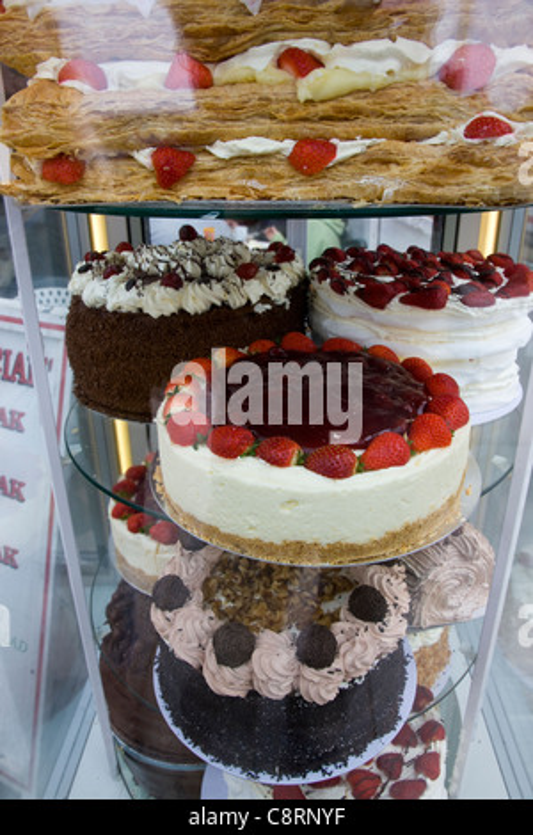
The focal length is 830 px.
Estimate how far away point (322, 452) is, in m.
0.70
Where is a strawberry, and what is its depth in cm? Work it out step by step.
Pixel: (468, 68)
Endpoints: (446, 84), (493, 52)
Apparent size = √((493 - 446)² + (84 - 52)²) = 57 px
Real size ≈ 4.0 cm
Depth = focal length × real size / apparent size = 830 × 4.0 / 57 = 58.2 cm
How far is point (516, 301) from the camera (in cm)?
90.7
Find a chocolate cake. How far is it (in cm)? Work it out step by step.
Pixel: (171, 313)
Endpoints: (68, 356), (301, 260)
Apparent size = √((301 - 68)² + (356 - 260)²) = 252 px
Real size ≈ 27.9 cm
Depth = focal length × real size / apparent size = 830 × 27.9 / 252 = 91.9 cm
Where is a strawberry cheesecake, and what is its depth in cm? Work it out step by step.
Pixel: (313, 450)
Endpoints: (160, 446), (466, 457)
Apparent size = √((466 - 160)² + (457 - 446)²) = 306 px
Real size ≈ 27.4 cm
Depth = focal length × real size / apparent size = 830 × 27.4 / 306 = 74.3 cm
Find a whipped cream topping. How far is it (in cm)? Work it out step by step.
Pixel: (281, 645)
Endpoints: (155, 628), (400, 640)
Apparent size = √((400 - 155)² + (640 - 628)²) = 245 px
Real size ≈ 22.8 cm
Depth = focal length × real size / apparent size = 830 × 22.8 / 245 = 77.2 cm
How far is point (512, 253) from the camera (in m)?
0.99
